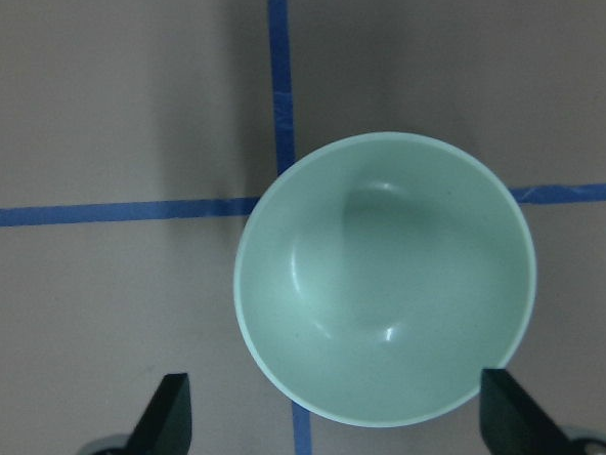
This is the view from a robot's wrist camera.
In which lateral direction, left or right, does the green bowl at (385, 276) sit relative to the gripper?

Right.

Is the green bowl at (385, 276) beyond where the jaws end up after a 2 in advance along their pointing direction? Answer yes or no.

Yes.

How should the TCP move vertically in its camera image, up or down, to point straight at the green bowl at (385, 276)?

Up.

